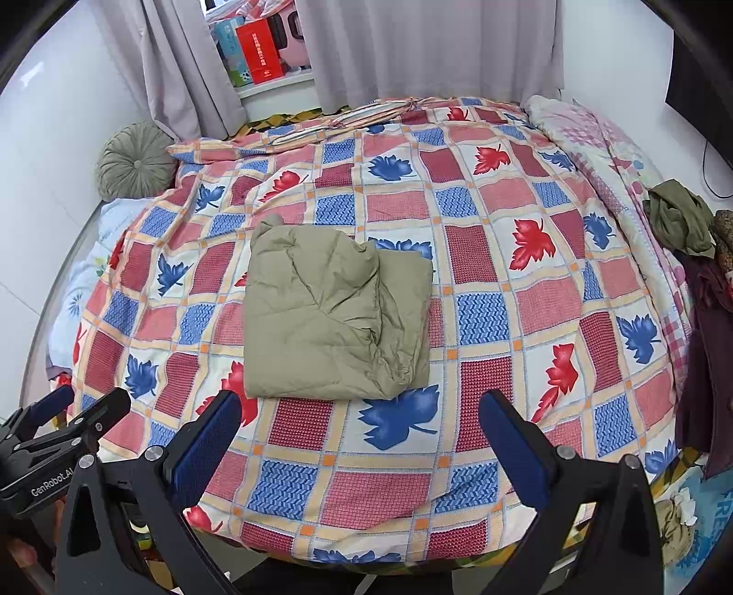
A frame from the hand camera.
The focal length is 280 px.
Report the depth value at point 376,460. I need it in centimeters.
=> 38.5 cm
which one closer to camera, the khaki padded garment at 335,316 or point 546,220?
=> The khaki padded garment at 335,316
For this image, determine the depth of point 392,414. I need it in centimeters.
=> 42.1 cm
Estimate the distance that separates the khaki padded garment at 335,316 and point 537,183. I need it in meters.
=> 0.663 m
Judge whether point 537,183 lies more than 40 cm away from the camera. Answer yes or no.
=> Yes
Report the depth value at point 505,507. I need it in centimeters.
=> 29.2 cm
